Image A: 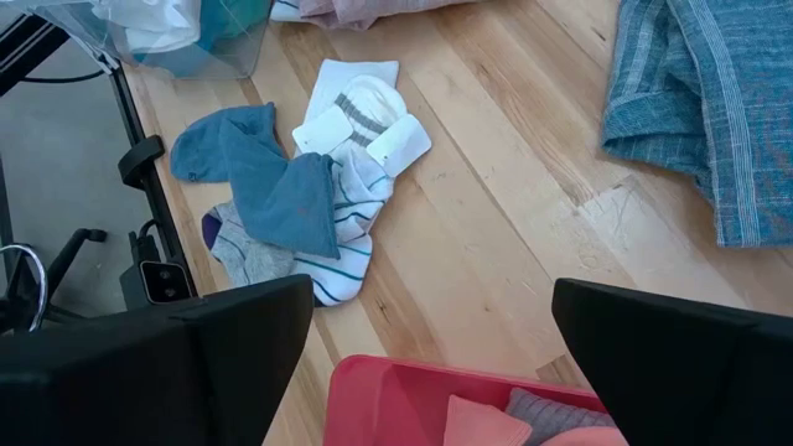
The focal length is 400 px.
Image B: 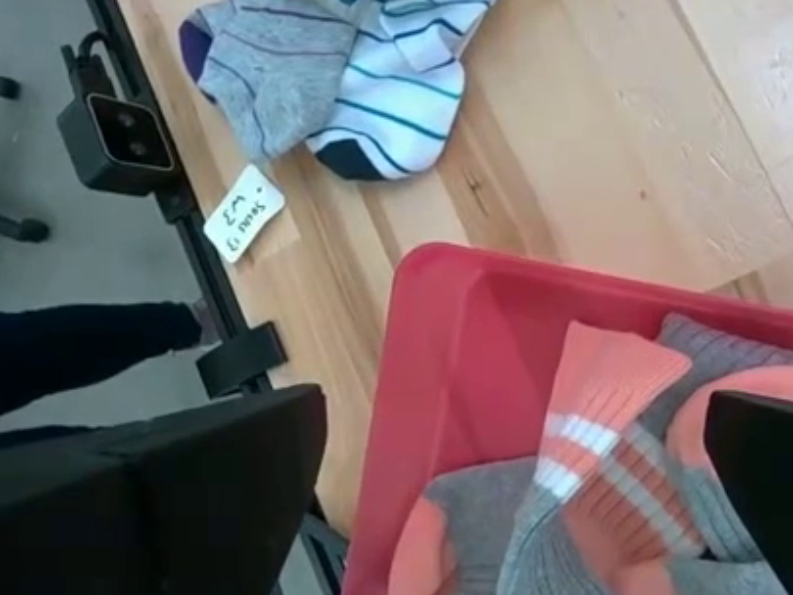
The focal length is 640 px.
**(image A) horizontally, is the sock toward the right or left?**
left

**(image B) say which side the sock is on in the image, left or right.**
left

